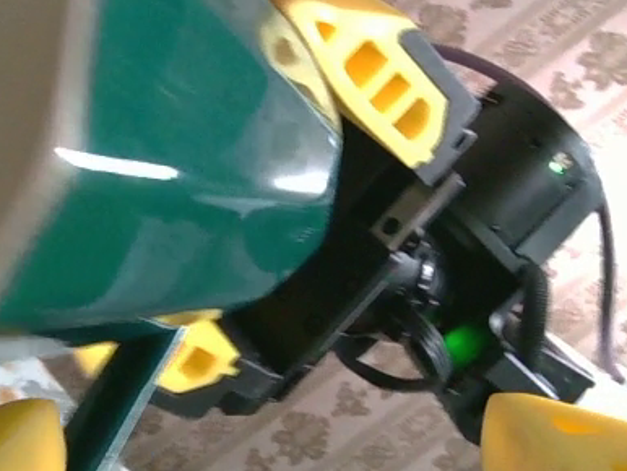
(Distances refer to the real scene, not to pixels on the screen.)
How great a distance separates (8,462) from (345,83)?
104 mm

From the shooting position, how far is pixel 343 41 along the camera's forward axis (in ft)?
0.455

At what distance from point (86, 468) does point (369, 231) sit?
115 mm

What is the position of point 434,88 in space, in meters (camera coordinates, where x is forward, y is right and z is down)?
(0.162, 0.031, -0.038)

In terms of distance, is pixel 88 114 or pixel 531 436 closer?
pixel 88 114

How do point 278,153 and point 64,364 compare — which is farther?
point 64,364

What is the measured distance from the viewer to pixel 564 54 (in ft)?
2.364

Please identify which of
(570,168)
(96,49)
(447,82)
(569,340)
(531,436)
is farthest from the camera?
(569,340)

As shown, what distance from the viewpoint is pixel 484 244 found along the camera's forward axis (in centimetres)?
26.8

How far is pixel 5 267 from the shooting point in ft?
0.190

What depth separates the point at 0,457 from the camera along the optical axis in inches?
2.81

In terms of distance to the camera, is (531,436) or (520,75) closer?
(531,436)

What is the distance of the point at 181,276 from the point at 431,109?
10.2cm

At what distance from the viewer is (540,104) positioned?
26.2 centimetres

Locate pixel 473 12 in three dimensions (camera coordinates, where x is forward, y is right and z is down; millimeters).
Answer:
(707, 178, -250)

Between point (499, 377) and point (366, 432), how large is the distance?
0.502 metres

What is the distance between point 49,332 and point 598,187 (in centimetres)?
26.3

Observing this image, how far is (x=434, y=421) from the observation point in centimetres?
75.9

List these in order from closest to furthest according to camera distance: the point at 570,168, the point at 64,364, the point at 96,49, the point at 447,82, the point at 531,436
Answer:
1. the point at 96,49
2. the point at 531,436
3. the point at 447,82
4. the point at 570,168
5. the point at 64,364

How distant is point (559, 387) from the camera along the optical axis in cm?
31.4

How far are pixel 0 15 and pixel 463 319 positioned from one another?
262 millimetres

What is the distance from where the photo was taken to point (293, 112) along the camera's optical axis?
0.102m

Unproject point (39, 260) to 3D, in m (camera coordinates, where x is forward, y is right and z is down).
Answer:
(0.060, -0.027, 0.002)
